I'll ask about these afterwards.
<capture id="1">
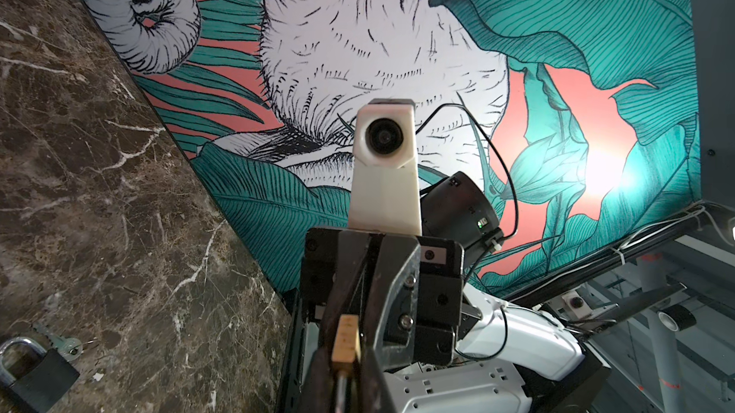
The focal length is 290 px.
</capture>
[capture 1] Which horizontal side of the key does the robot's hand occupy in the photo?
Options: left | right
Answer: right
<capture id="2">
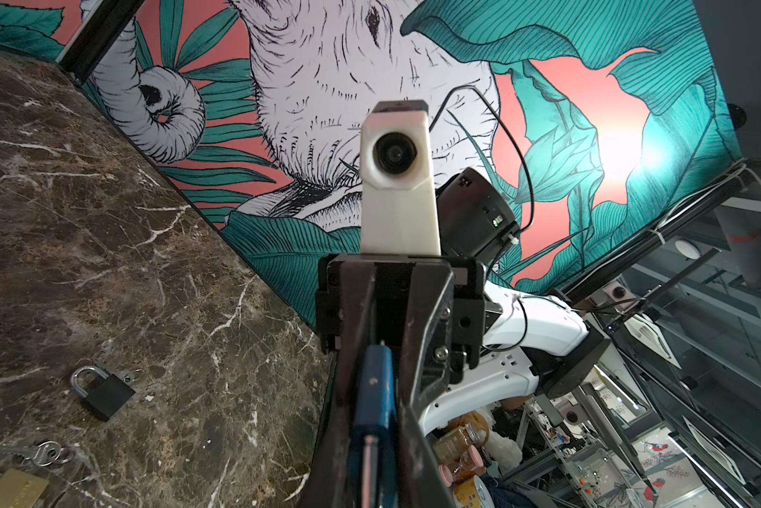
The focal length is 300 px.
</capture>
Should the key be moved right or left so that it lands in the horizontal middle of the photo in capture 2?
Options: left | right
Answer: right
